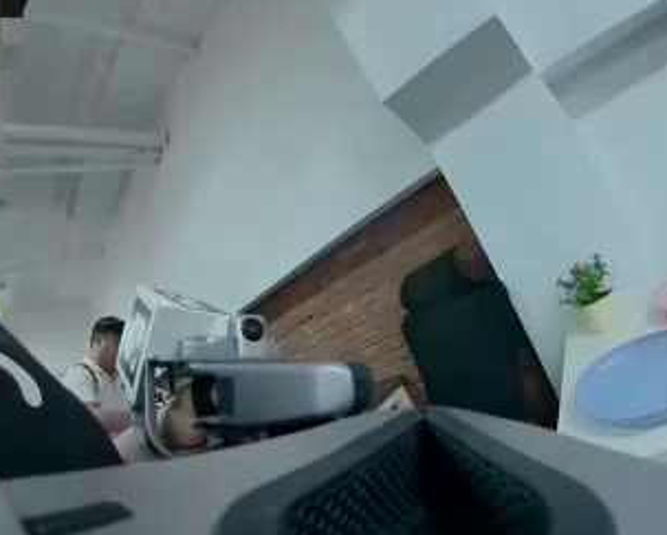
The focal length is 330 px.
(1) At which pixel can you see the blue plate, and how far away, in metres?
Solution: (648,379), 0.364 meters
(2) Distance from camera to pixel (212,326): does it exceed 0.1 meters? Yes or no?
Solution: Yes.
